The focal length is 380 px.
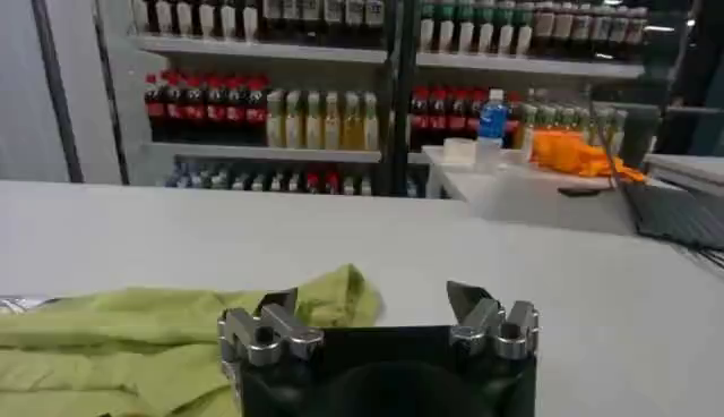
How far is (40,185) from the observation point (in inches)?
27.46

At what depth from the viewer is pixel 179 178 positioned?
1560 mm

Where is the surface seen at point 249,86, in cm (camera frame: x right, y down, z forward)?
(-43.3, -47.5, 138.0)

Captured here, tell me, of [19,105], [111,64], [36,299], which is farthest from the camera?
[19,105]

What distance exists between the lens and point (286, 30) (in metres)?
1.340

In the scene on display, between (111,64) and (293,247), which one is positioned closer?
(293,247)

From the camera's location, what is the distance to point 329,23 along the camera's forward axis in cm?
132.7

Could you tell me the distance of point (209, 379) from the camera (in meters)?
0.284

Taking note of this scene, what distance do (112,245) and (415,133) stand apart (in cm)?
114.2

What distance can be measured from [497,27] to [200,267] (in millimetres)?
1357

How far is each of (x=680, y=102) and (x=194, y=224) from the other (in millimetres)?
2898

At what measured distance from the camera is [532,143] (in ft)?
3.668

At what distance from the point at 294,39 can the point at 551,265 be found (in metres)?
1.213

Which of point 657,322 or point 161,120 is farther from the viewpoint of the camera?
point 161,120

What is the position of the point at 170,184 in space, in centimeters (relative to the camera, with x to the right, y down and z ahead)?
(-77.7, -12.4, 147.5)

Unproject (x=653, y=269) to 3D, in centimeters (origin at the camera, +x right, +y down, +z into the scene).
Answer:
(39.7, 7.4, 51.3)

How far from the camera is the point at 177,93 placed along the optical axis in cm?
135.3

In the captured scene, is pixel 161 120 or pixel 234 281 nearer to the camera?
pixel 234 281

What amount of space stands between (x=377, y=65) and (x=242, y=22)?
554 mm

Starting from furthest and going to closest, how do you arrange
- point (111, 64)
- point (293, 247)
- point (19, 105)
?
point (19, 105) → point (111, 64) → point (293, 247)

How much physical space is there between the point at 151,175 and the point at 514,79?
5.141 ft

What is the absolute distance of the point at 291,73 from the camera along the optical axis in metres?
1.623

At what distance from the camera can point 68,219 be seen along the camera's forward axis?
56.2 centimetres
